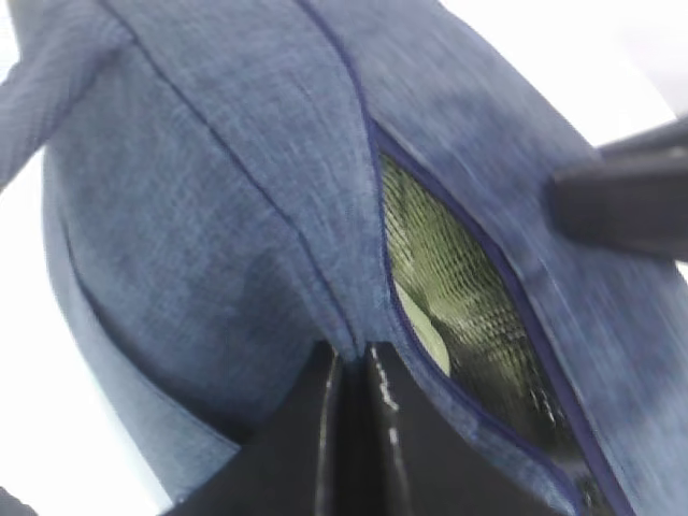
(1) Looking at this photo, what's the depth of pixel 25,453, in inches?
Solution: From the viewpoint of this photo, pixel 25,453 is 7.9in away.
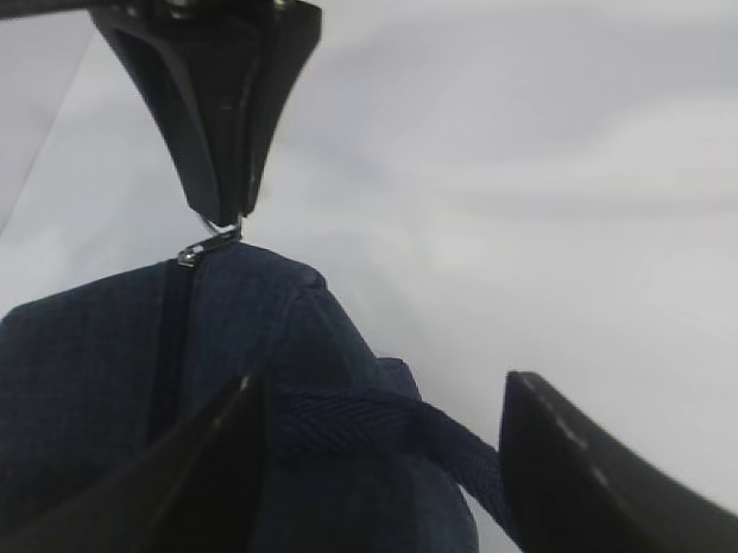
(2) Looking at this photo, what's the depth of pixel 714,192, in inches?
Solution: From the viewpoint of this photo, pixel 714,192 is 11.8in away.
